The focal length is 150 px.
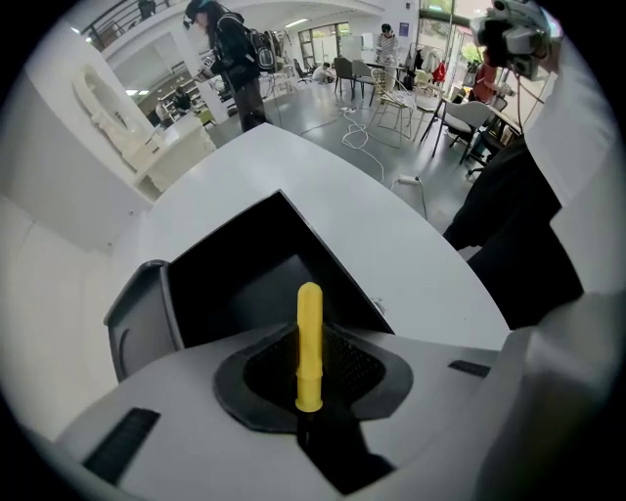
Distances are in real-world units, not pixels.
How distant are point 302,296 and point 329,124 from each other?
2.261m

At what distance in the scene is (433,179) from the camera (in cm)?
112.0

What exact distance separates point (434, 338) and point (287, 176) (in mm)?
261

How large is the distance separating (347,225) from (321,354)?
12.7 centimetres

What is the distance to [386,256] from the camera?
0.137m

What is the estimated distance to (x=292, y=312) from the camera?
0.133 m

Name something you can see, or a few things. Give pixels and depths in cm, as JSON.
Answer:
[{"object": "yellow handle", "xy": [310, 338], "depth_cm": 10.6}, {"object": "box", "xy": [245, 269], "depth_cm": 15.1}]

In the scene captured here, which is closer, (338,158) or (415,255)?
(415,255)

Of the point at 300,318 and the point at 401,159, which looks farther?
the point at 401,159

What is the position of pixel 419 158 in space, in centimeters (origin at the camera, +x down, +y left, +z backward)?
(-102.4, -118.4, -123.6)

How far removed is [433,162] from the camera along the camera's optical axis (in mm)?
1206

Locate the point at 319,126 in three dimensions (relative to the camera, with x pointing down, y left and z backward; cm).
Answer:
(-162.2, -11.4, -157.6)

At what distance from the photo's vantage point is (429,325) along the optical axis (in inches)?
4.18

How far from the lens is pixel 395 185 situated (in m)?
1.112

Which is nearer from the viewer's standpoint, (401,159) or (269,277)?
(269,277)

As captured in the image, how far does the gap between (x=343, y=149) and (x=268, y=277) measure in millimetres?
1665

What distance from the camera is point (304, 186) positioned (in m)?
0.188

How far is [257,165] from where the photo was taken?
0.223 meters
